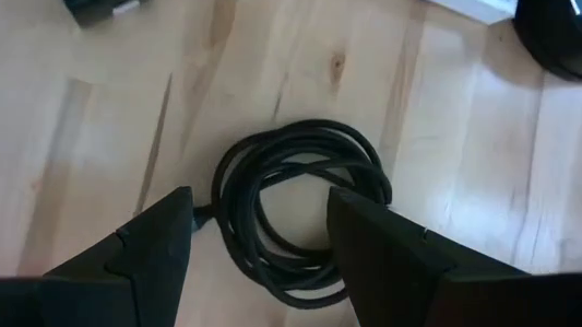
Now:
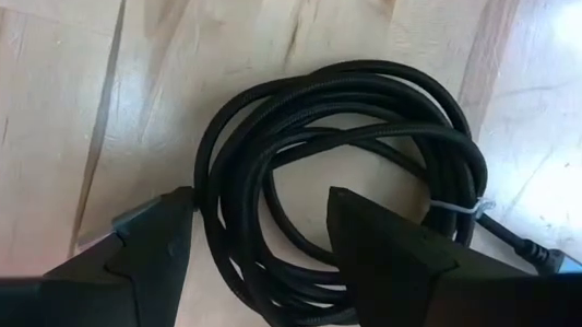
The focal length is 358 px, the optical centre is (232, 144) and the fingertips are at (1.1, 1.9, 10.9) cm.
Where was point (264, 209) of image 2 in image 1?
[255, 219]
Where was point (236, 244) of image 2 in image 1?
[243, 244]
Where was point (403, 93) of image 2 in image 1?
[341, 141]
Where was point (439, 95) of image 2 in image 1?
[362, 142]
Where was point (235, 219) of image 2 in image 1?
[239, 224]
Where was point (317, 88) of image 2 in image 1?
[289, 137]
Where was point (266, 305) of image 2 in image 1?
[268, 281]
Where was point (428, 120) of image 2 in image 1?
[356, 158]
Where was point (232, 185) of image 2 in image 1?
[235, 201]
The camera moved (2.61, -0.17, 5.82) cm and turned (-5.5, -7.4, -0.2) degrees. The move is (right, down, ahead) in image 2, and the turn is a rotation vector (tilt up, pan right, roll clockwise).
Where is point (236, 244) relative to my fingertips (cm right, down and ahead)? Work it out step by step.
In image 1: (243, 244)
Lens distortion: small
Without the rotation = (243, 244) rotated by (5.5, 7.4, 0.2) degrees = (289, 209)
Shift in x = 289 - 236 = 53 px
Pixels from centre = 289 - 232 = 57 px
Depth = (focal length × move right - pixels from centre × move ahead) / shift = (358 × 2.61 - 57 × 5.82) / 53 = (934.38 - 331.74) / 53 = 602.64 / 53 = 11.4 cm
Right of the camera = (x - centre x) × depth / focal length = (236 - 232) × 11.4 / 358 = 0.1 cm
Down from the camera = (y - centre y) × depth / focal length = (244 - 144) × 11.4 / 358 = 3.2 cm
Offset = (right, down, depth) - fingertips = (0.1, 3.2, 11.4) - (1.1, 1.9, 10.9) = (-1.0, 1.3, 0.5) cm
If I closed now, would that point be between the fingertips? maybe
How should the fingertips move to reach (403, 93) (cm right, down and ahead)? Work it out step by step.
In image 1: (341, 141)
Lens distortion: small
Without the rotation = (341, 141) rotated by (5.5, 7.4, 0.2) degrees = (395, 106)
Shift in y = 106 - 93 = 13 px
Pixels from centre = 106 - 144 = -38 px
Depth = (focal length × move down - pixels from centre × move ahead) / shift = (358 × (-0.17) - (-38) × 5.82) / 13 = (-60.86 - (-221.16)) / 13 = 160.3 / 13 = 12.3 cm
Right of the camera = (x - centre x) × depth / focal length = (403 - 232) × 12.3 / 358 = 5.9 cm
Down from the camera = (y - centre y) × depth / focal length = (93 - 144) × 12.3 / 358 = -1.8 cm
Offset = (right, down, depth) - fingertips = (5.9, -1.8, 12.3) - (1.1, 1.9, 10.9) = (4.8, -3.7, 1.4) cm
If I closed now, would that point be between the fingertips? no
